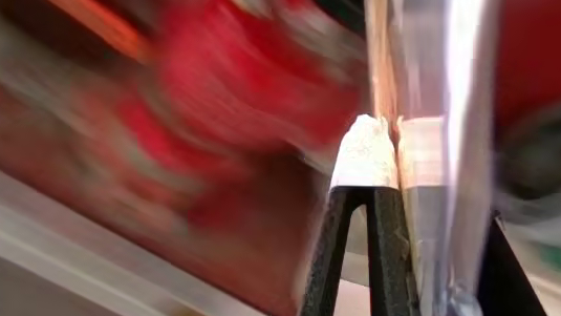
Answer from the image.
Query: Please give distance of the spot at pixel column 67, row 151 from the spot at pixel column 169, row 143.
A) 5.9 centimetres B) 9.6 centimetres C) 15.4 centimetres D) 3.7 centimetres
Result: B)
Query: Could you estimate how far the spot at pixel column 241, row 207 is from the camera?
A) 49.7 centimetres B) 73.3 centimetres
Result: A)
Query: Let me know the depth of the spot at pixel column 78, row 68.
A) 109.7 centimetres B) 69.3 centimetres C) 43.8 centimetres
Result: C)
